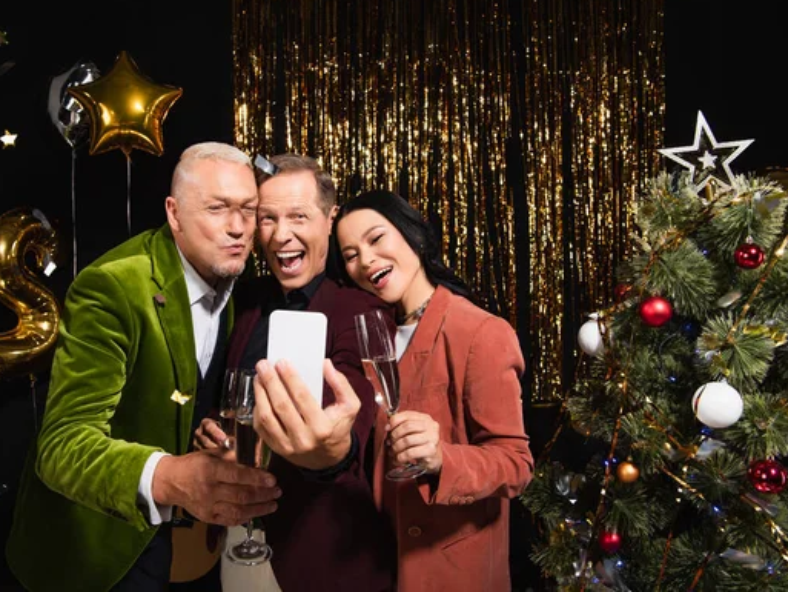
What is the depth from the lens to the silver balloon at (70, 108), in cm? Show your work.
Opposite edges: (89, 61), (72, 148)
Physical size across the line of sight ≈ 33.5 cm
Size in the image = sqrt((89 - 72)^2 + (148 - 61)^2) = 89 px
Focal length ≈ 760 px
Distance from the camera = focal length * physical size / size in the image = 760 * 33.5 / 89 = 286.1 cm
